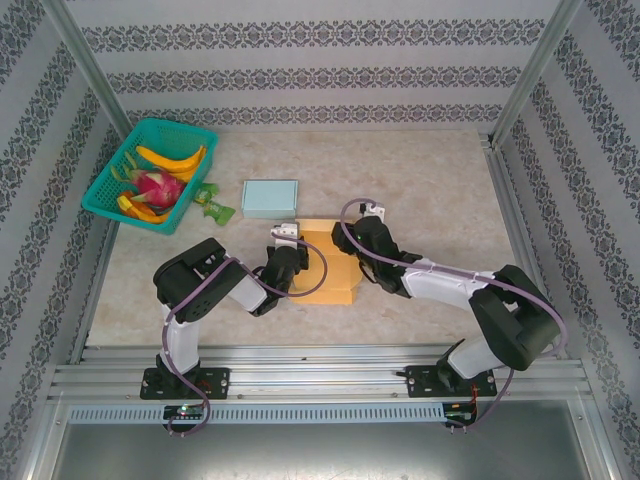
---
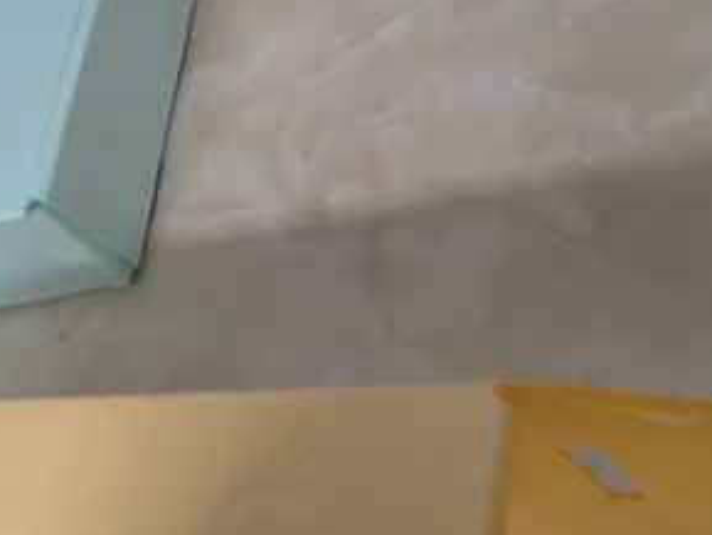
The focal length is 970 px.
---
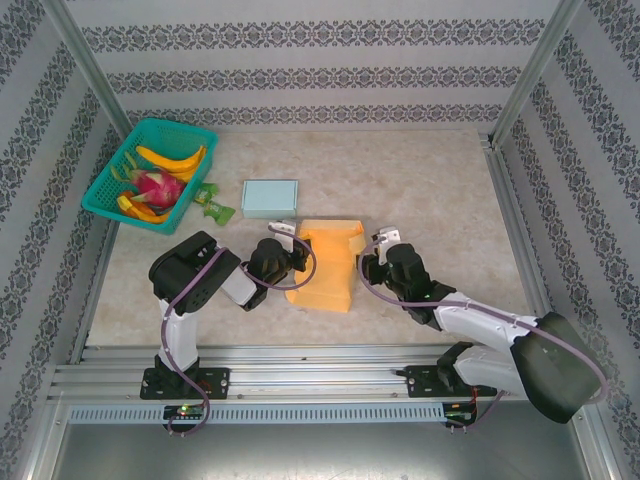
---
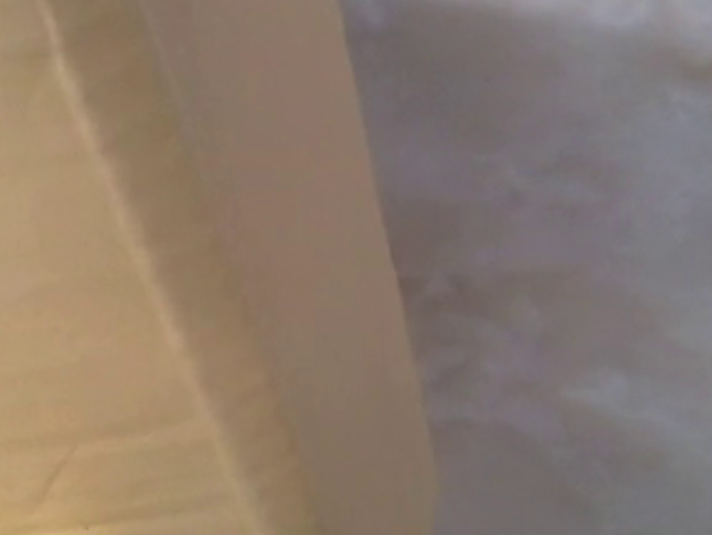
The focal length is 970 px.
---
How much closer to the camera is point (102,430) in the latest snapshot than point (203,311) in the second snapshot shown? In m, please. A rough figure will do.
0.18 m.
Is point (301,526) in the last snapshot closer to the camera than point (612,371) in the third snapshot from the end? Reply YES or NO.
YES.
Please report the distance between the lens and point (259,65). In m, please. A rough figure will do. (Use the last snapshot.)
0.09 m.
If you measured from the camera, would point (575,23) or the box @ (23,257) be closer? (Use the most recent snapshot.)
The box @ (23,257).
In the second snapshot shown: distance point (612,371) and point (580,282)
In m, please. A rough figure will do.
0.02 m.
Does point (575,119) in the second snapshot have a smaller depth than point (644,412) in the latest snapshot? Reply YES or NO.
NO.
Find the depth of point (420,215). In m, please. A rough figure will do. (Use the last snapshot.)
0.22 m.
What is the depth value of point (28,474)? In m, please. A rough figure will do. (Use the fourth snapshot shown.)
0.09 m.
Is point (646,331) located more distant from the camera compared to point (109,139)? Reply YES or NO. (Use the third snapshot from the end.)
NO.
